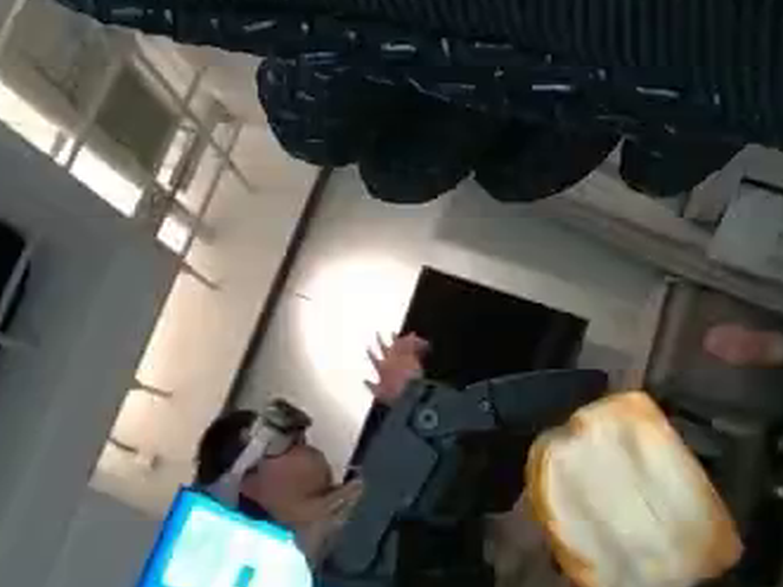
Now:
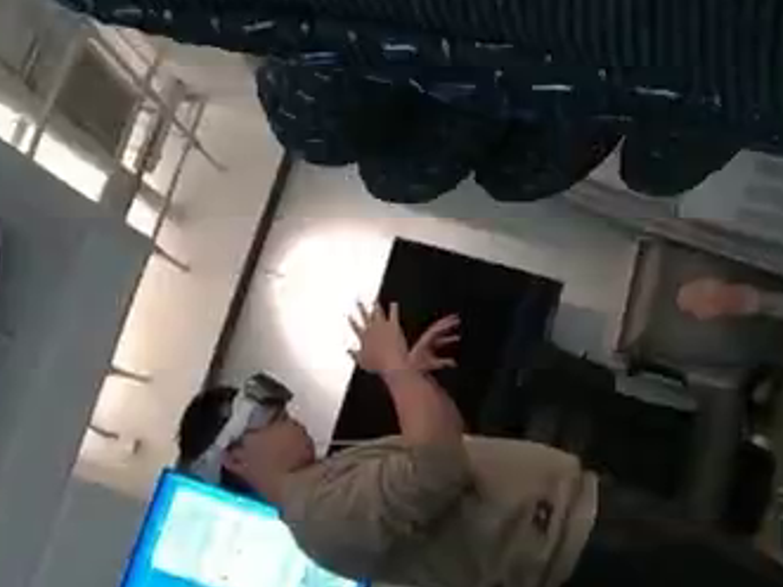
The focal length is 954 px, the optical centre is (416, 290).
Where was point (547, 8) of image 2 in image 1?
on the gripper
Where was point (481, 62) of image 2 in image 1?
on the gripper
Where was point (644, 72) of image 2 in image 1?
on the gripper
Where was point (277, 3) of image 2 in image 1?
on the gripper
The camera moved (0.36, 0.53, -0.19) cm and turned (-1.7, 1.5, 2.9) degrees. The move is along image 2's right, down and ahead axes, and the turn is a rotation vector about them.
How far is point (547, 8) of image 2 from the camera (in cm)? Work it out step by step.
Match in image 1: it moves with the camera, so can't triangulate
Depth ≈ 6.8 cm
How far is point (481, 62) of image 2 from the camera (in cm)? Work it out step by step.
Match in image 1: it moves with the camera, so can't triangulate
Depth ≈ 7.3 cm
